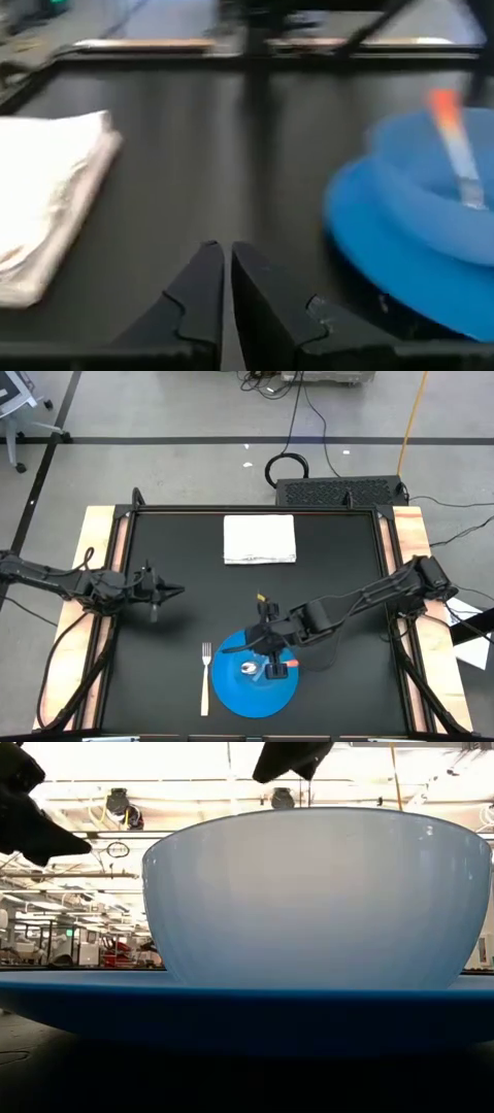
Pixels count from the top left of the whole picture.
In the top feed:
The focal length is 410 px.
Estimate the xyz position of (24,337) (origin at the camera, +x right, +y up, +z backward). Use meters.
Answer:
(-0.155, -0.107, -0.261)

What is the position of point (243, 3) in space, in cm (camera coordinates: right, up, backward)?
(-0.7, 29.0, -65.0)

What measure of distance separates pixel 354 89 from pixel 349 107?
0.224 feet

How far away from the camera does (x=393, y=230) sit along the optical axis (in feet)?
1.186

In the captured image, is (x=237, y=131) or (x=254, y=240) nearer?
(x=254, y=240)

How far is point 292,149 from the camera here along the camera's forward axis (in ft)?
1.574

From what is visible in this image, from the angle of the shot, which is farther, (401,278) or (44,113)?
(44,113)

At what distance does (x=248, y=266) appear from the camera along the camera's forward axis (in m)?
0.090

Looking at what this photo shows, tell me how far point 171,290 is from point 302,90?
579mm

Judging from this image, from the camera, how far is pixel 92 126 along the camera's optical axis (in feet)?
1.411

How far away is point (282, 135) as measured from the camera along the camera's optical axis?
50.8cm

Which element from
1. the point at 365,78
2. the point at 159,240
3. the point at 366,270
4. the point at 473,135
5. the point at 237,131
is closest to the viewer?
the point at 366,270

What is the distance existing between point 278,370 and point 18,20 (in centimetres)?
481.8

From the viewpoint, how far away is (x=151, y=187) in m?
0.411

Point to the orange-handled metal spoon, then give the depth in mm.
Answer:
(451, 140), 389 mm

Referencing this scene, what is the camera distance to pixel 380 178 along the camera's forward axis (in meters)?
0.336

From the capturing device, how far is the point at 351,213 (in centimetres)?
37.2

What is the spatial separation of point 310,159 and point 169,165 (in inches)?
6.26
